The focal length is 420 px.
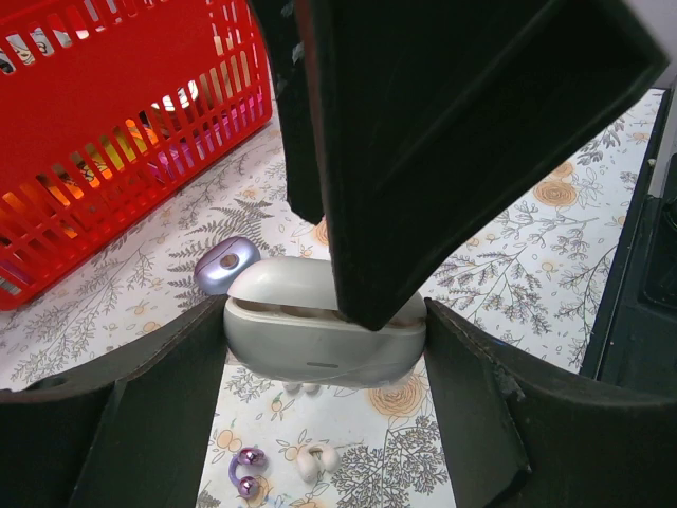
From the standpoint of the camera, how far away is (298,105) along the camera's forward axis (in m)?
0.16

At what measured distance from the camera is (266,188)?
473 mm

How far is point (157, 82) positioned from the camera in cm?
39.7

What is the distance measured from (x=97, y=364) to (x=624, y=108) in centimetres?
11.4

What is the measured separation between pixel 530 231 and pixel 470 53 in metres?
0.34

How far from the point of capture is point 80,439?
0.06 meters

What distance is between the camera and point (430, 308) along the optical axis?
0.14 metres

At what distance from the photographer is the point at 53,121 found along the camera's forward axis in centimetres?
34.2

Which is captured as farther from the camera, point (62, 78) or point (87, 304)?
point (87, 304)

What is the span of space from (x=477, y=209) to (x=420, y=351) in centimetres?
5.7

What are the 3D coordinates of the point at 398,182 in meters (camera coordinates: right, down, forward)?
(0.014, -0.016, 0.088)

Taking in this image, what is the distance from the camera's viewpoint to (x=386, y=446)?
0.921ft

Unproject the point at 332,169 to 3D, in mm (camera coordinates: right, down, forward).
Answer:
(1, -18, 84)

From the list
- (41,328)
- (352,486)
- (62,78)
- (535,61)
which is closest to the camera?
(535,61)

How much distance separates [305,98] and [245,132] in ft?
1.27

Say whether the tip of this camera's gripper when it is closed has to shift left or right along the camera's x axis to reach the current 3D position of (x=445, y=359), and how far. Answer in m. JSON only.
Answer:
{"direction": "right", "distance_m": 0.035}

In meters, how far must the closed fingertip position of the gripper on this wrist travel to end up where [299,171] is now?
0.06

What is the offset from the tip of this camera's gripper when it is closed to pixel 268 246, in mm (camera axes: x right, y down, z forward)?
(-61, -30, 266)

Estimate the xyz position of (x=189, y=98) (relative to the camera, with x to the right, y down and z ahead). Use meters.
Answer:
(-0.148, -0.168, 0.436)

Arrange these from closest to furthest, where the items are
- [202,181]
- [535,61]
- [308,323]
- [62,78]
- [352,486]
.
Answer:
[535,61], [308,323], [352,486], [62,78], [202,181]

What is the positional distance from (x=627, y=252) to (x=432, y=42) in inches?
14.45

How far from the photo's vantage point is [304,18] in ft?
0.23

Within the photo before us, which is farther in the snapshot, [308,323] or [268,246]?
[268,246]

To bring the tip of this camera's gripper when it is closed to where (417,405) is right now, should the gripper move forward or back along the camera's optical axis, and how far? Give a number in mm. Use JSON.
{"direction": "forward", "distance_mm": 146}

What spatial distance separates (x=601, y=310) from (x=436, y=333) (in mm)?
265

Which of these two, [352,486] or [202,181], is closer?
[352,486]

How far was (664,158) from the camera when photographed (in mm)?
420
